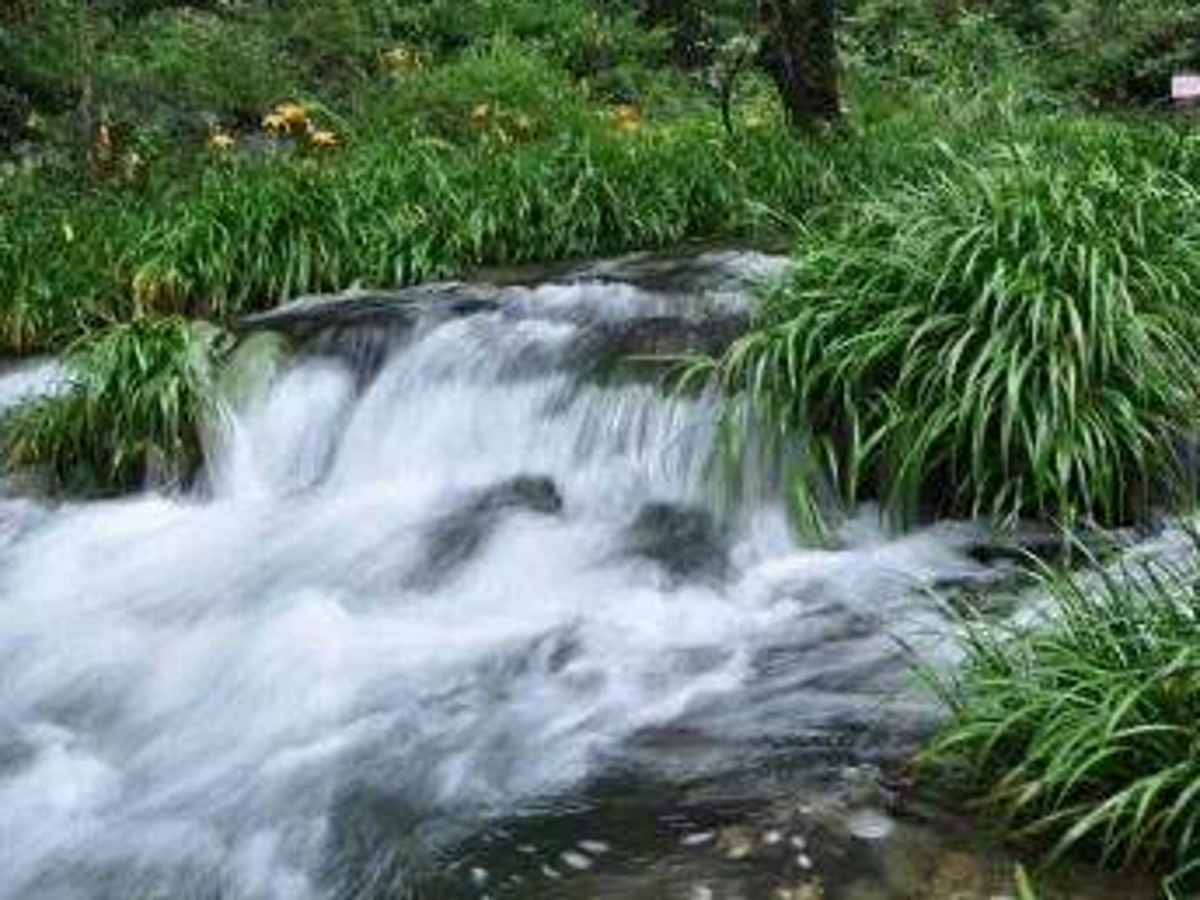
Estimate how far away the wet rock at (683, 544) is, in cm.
529.3
